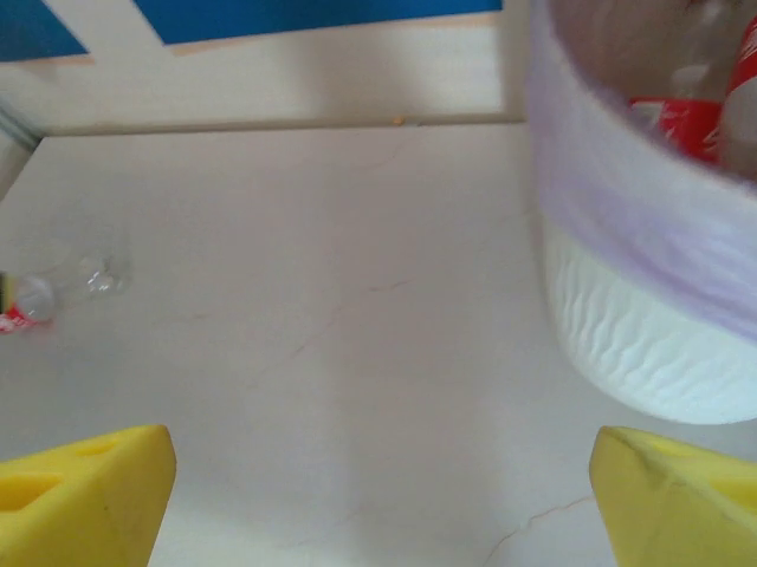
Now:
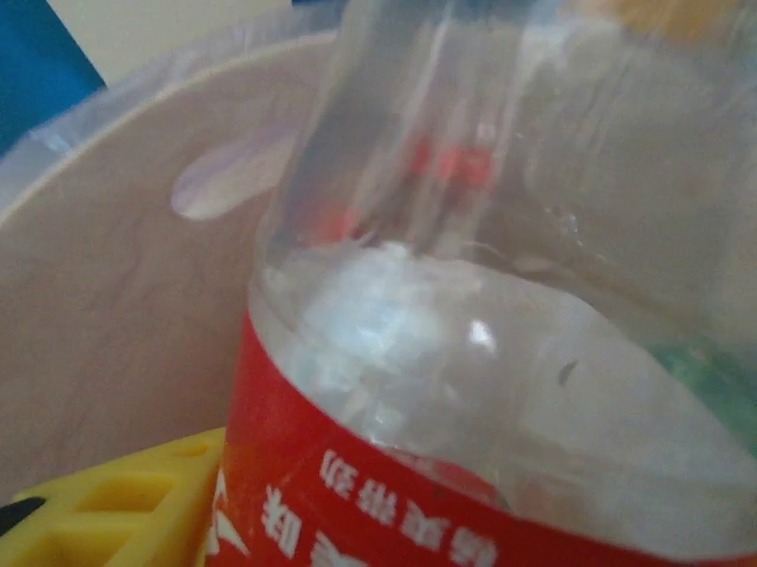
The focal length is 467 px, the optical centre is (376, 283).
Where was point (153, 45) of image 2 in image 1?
out of view
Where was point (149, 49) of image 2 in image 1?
out of view
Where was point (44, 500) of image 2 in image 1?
on the gripper
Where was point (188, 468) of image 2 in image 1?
on the gripper
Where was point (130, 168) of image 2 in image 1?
out of view
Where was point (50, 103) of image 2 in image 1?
out of view
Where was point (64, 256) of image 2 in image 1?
out of view
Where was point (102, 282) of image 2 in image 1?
out of view
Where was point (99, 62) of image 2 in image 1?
out of view
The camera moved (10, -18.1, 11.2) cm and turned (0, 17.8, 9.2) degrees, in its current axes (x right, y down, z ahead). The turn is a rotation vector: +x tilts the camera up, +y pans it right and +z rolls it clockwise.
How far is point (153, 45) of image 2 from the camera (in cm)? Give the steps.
In image 1: out of view, so can't triangulate
Depth ≈ 26.0 cm
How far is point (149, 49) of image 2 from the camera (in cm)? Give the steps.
In image 1: out of view, so can't triangulate
Depth ≈ 26.2 cm
